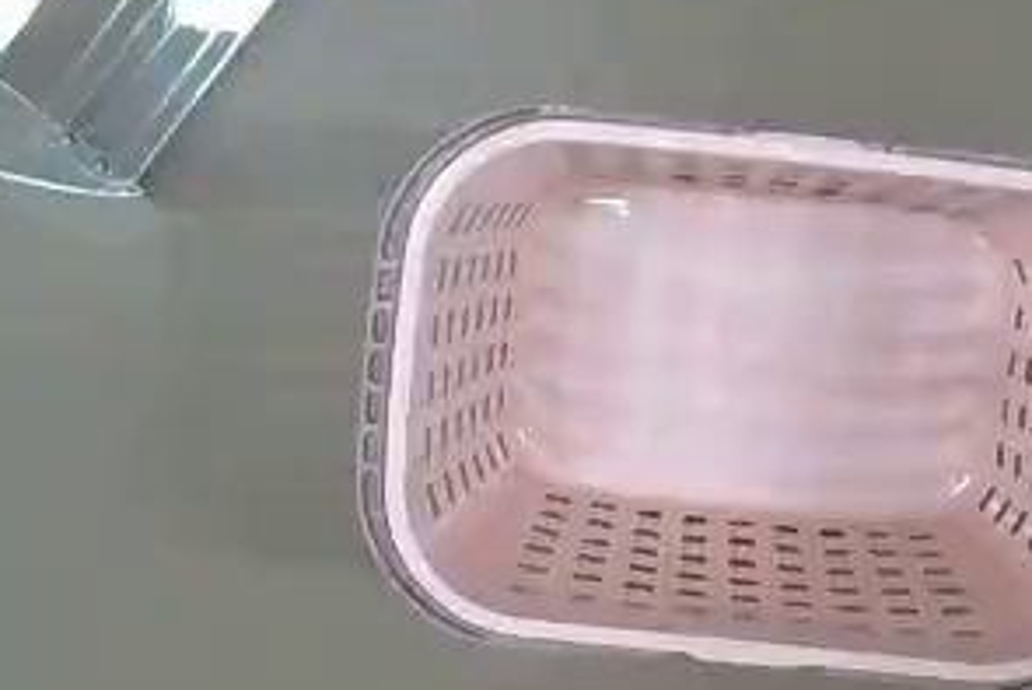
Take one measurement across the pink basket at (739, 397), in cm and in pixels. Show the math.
Real size ≈ 19.8 cm
Edges: (748, 665), (801, 139)
Size in pixels = √((801 − 748)² + (665 − 139)²) = 529 px
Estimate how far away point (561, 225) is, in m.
0.650
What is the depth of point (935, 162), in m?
0.492
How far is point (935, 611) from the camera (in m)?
0.563
